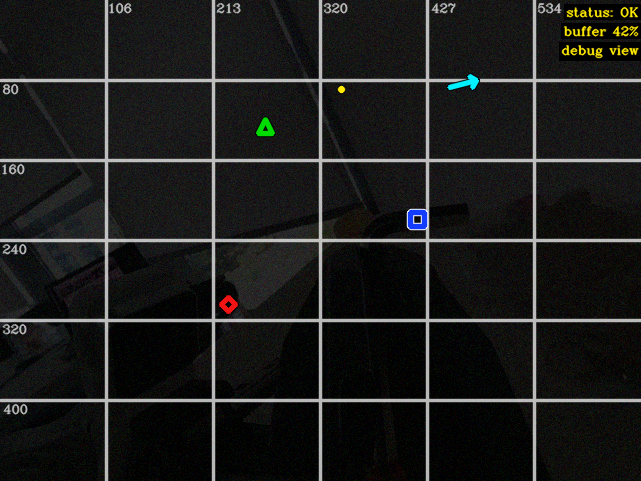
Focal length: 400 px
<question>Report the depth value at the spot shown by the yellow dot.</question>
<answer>Measured from the camera, the spot shown by the yellow dot is 85 centimetres away.</answer>
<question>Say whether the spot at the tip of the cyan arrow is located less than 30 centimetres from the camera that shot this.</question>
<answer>no</answer>
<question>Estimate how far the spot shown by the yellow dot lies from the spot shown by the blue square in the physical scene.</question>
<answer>From the spot shown by the blue square to the spot shown by the yellow dot it is 82 centimetres.</answer>
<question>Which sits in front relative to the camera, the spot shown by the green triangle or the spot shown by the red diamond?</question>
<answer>Checking the spot shown by the green triangle against the spot shown by the red diamond, the one with less depth is the spot shown by the red diamond.</answer>
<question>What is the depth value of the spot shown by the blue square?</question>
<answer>The spot shown by the blue square sits 10 centimetres from the camera.</answer>
